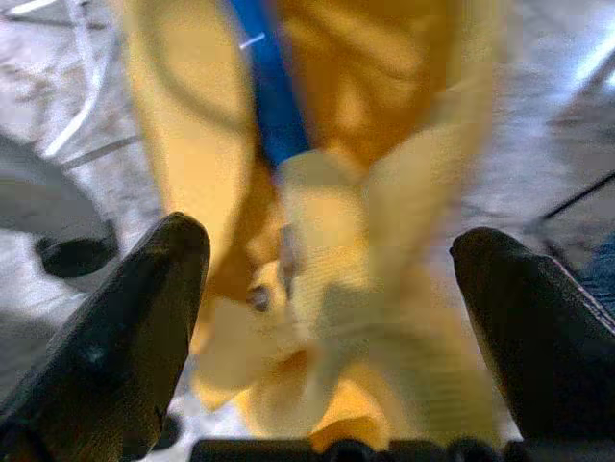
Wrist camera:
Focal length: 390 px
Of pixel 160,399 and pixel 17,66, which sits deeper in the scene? I think pixel 17,66.
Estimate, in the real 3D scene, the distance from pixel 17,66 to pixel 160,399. Just about 121.1 cm.
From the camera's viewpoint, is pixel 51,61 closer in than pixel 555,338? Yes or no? no
